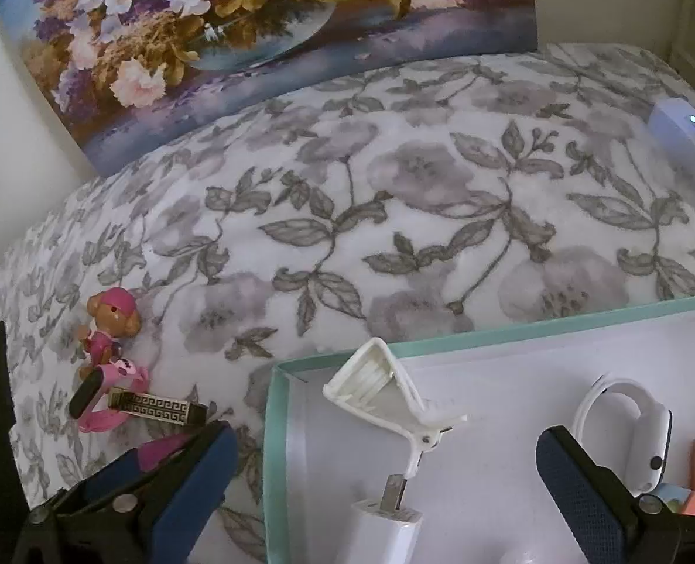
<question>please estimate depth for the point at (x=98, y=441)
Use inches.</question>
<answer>About 9 inches.</answer>
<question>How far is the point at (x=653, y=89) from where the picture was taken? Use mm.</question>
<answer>Depth: 233 millimetres.</answer>
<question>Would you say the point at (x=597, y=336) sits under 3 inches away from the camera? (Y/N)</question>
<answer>N</answer>
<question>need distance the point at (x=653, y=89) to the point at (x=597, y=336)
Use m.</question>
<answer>It's about 0.31 metres.</answer>
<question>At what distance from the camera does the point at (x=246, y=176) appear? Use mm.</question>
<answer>Roughly 304 millimetres.</answer>
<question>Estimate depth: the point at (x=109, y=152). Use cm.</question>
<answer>Maybe 41 centimetres.</answer>
